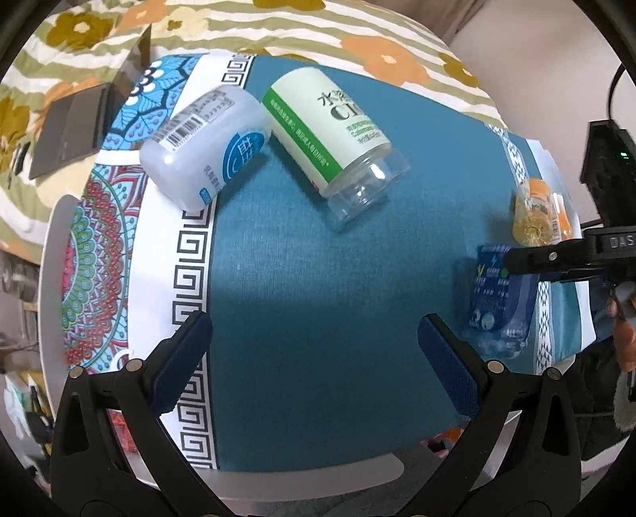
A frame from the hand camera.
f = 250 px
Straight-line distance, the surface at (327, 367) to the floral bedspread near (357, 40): 82.0cm.
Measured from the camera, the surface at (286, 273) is 16.7cm away.
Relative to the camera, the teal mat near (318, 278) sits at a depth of 17.2cm.
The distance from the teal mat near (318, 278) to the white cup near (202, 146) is 11.4cm.
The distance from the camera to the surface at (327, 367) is 15.7cm.
